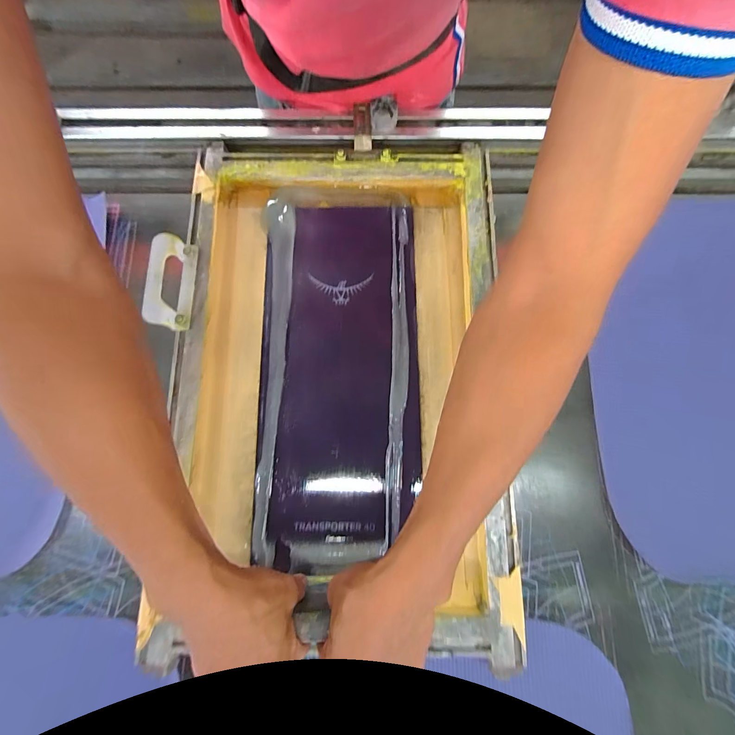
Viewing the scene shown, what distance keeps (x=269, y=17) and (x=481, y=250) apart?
1.099 ft

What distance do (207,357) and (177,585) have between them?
0.289 meters

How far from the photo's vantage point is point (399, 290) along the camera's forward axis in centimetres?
48.3

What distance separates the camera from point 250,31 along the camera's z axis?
0.435 m

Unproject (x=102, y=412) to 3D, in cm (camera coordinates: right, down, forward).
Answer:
(-15.4, 2.6, 19.8)

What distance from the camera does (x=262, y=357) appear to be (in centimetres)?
46.4

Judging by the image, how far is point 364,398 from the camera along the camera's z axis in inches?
17.91

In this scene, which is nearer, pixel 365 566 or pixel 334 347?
pixel 365 566

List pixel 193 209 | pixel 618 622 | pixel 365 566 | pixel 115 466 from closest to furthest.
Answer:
pixel 115 466
pixel 365 566
pixel 618 622
pixel 193 209

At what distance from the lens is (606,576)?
16.11 inches

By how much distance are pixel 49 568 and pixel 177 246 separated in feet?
1.380

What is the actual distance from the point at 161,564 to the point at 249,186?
49.1 centimetres

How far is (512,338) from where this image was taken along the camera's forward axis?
0.236 m

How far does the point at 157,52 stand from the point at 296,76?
1.355m

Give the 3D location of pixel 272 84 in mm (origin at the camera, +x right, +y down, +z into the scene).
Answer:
(-137, -407, 492)

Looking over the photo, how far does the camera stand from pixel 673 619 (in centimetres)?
40.1

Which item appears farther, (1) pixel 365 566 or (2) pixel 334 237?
(2) pixel 334 237

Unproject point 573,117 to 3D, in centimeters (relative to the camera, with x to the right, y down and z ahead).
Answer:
(10.3, -12.5, 17.1)

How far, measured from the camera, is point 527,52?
1.428 m

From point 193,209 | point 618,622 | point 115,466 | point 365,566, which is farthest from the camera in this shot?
point 193,209

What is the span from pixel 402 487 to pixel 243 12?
605mm

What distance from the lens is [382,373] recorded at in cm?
46.0

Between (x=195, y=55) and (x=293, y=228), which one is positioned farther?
(x=195, y=55)
